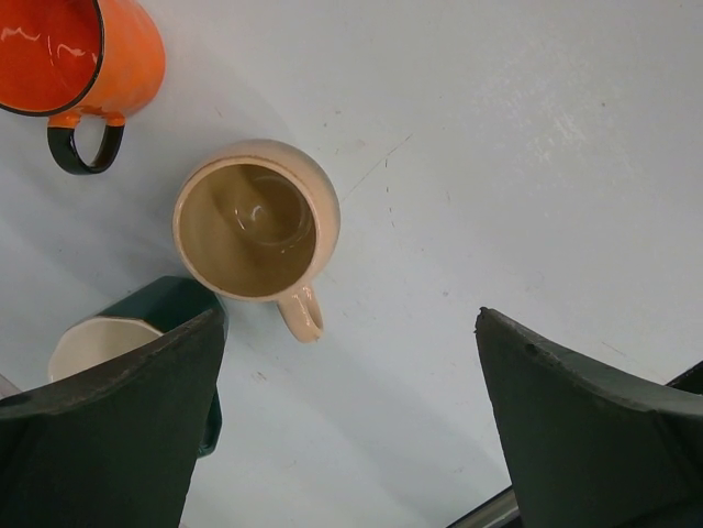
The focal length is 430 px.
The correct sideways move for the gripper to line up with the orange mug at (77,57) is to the left.
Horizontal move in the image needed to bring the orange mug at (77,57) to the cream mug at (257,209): right.
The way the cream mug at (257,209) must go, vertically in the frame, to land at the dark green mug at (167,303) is down.
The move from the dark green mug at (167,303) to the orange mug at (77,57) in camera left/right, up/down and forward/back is 75 millimetres to the left, 166 millimetres up and 27 millimetres forward.
